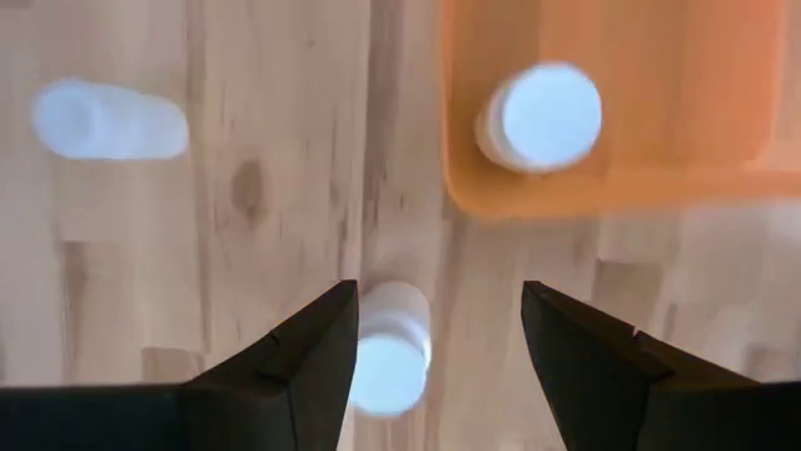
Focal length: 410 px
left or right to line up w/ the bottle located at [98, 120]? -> left
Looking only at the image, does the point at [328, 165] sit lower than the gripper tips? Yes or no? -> no
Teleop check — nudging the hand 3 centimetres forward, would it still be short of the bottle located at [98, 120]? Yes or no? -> yes
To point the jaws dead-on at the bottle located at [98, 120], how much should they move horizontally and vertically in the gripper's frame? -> 13.8 centimetres left and 3.8 centimetres up
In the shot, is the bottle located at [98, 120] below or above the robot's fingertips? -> above
